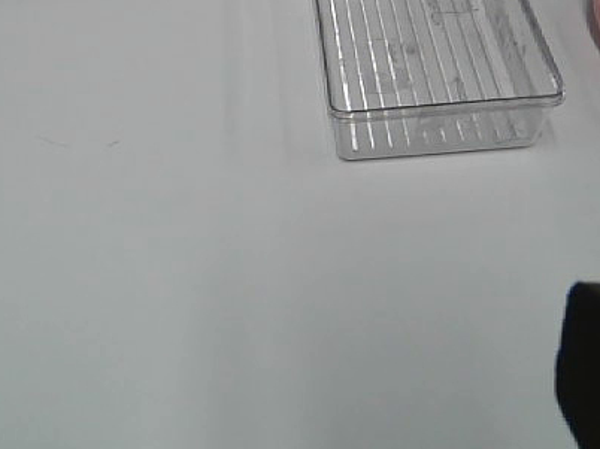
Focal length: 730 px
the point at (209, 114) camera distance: 48.0 cm.
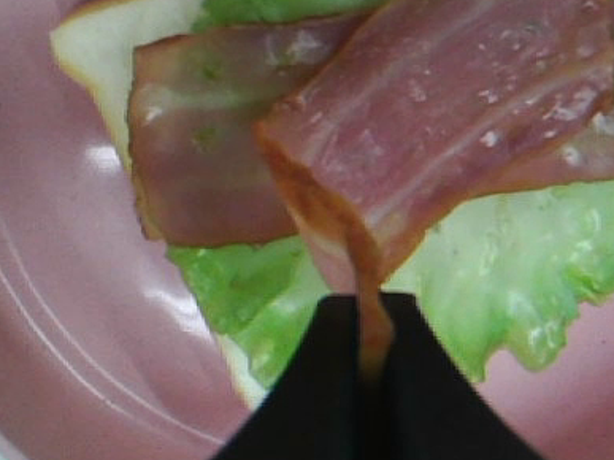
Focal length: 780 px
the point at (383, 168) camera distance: 14.3 cm.
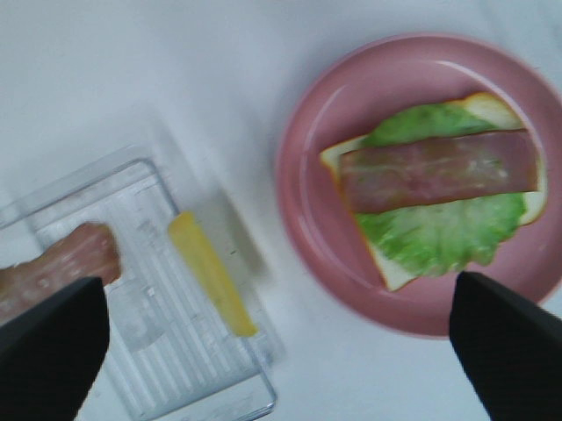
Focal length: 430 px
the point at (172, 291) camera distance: 33.3 cm.
